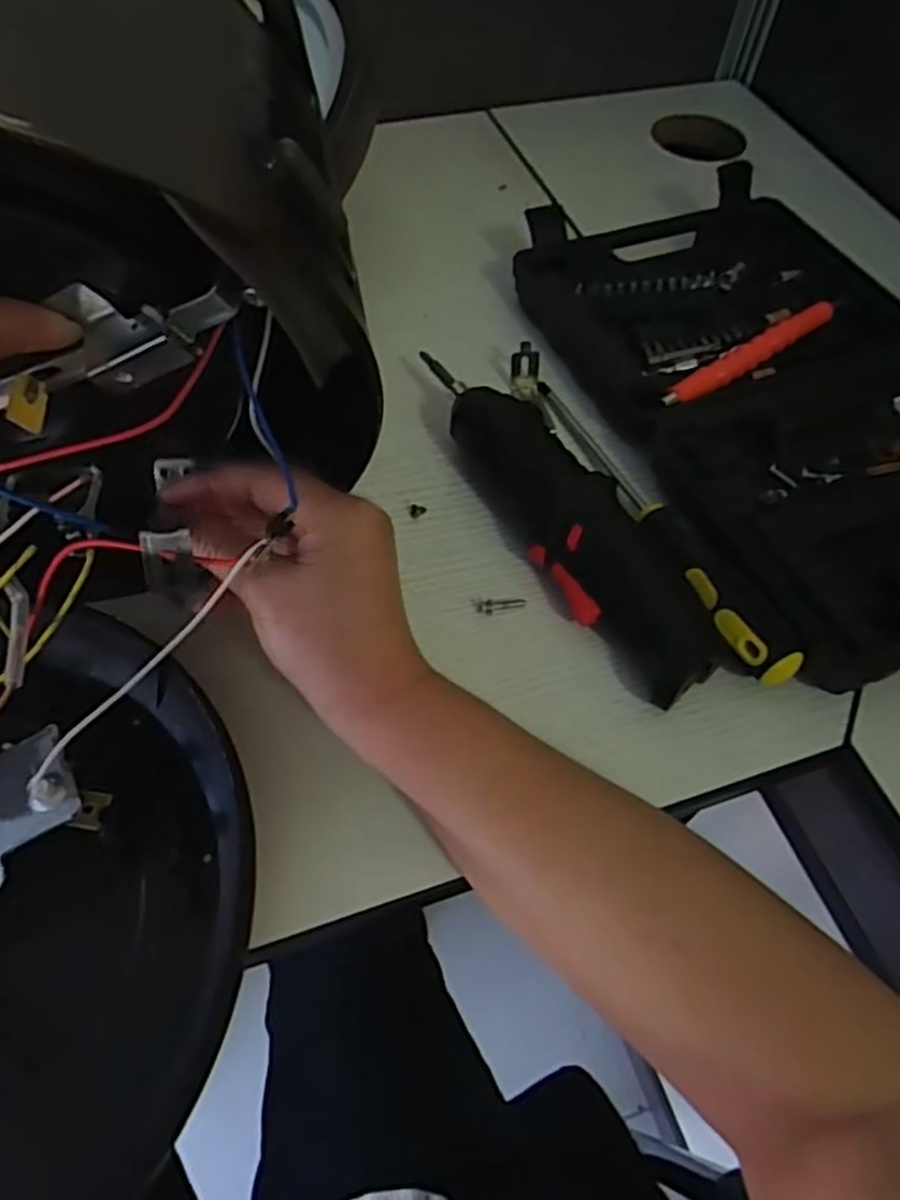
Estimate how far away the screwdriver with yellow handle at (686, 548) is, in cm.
38.8
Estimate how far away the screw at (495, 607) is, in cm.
36.5
